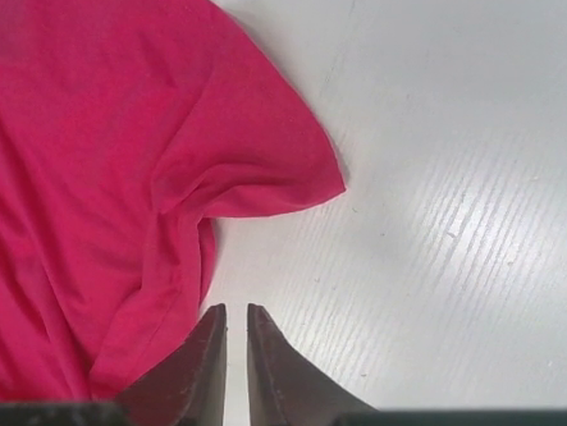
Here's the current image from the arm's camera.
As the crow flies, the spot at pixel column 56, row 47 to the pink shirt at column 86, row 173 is 9 centimetres.
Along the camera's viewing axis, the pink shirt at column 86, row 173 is 36 centimetres out.
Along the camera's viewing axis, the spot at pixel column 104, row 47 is 34 centimetres out.
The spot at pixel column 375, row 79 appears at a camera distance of 31 centimetres.
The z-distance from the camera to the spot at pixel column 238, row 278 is 35 centimetres.
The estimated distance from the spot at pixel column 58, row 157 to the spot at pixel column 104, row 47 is 9 centimetres.
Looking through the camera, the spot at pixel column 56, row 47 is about 35 centimetres away.
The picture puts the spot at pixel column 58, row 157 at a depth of 36 centimetres.
